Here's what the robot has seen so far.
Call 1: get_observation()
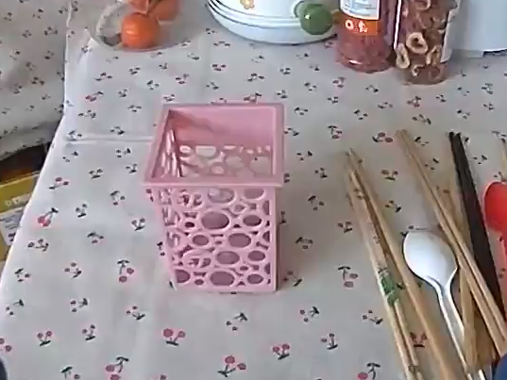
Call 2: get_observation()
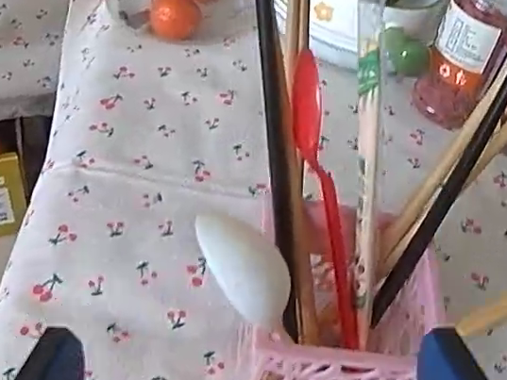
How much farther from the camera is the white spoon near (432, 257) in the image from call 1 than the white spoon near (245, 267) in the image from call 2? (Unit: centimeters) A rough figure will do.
18 centimeters
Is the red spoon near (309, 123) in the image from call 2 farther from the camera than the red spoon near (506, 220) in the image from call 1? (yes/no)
No
